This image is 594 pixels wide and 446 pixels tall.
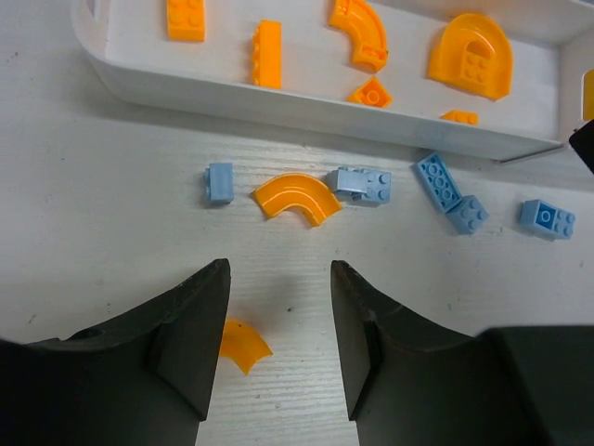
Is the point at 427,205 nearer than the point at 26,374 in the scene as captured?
No

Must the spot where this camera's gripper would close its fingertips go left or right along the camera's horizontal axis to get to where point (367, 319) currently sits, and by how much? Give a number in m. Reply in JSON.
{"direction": "right", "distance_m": 0.022}

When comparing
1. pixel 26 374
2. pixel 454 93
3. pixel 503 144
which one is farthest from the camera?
pixel 454 93

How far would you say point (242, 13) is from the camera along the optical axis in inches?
6.85

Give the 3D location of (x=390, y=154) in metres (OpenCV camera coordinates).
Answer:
(0.049, -0.040, 0.197)

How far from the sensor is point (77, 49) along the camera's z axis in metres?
0.16

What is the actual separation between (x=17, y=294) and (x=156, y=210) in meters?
0.06

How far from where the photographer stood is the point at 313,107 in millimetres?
153

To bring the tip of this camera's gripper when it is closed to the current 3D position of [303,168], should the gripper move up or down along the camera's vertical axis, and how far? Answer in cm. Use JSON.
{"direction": "up", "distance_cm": 4.6}

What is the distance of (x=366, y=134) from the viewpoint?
0.18 m

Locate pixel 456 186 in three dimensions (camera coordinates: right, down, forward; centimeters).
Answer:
(8.8, -2.4, 20.3)

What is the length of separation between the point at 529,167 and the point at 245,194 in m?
0.18

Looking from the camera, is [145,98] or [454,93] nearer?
[145,98]

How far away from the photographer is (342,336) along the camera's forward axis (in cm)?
11.7

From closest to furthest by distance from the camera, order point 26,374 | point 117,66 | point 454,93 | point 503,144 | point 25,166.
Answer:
point 26,374, point 117,66, point 25,166, point 503,144, point 454,93

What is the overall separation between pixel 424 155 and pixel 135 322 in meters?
0.17

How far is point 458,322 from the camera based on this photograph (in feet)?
0.68

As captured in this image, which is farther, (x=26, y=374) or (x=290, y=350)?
(x=290, y=350)

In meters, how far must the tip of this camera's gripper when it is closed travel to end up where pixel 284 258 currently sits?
0.03

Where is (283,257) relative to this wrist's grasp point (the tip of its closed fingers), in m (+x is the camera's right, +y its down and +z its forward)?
(-0.002, -0.002, 0.029)

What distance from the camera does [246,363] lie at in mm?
168

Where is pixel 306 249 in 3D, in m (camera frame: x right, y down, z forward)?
(0.004, 0.011, 0.182)

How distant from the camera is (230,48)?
17.2 cm

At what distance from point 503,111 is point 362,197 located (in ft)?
0.36

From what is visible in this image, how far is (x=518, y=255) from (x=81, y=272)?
0.774 feet

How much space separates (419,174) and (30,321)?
0.20 m

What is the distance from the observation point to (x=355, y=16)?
18.2 centimetres
